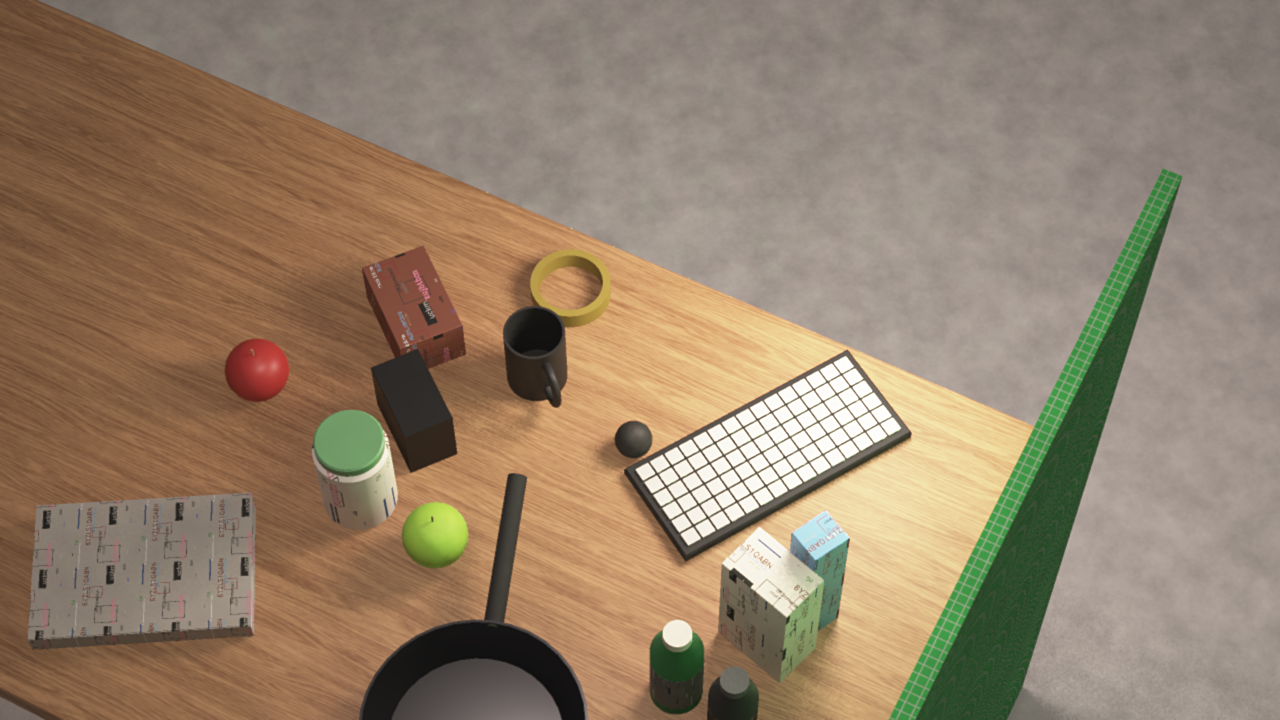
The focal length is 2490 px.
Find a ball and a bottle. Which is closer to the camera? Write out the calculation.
Ball: pixel (633, 439), depth ≈ 277.7 cm
Bottle: pixel (733, 696), depth ≈ 252.2 cm
Depths: 252.2 < 277.7
Answer: bottle
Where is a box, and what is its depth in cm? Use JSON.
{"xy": [769, 605], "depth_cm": 253.8}
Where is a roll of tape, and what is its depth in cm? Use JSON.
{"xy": [573, 261], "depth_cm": 293.5}
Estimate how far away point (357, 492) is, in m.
2.684
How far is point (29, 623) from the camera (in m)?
2.679
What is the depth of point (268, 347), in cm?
281.5
